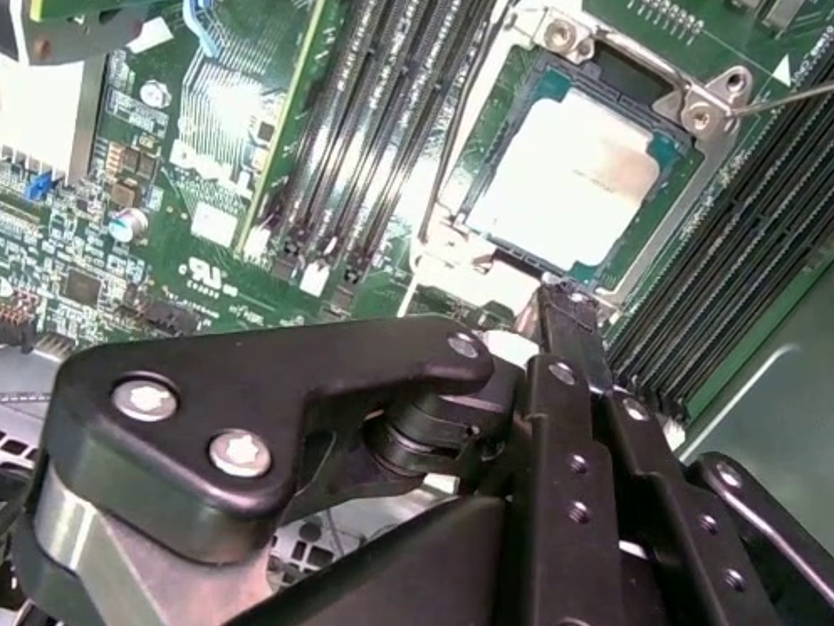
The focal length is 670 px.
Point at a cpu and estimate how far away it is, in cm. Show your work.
Position in the image: (573, 180)
Endpoints: (528, 252), (613, 111)
Size in pixels = sqrt((613 - 528)^2 + (252 - 111)^2) = 165 px
Real size ≈ 4.8 cm
Depth = focal length * real size / size in pixels = 670 * 4.8 / 165 = 19.5 cm
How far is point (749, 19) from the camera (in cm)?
17.9
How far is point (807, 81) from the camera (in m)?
0.19
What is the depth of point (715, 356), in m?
0.23
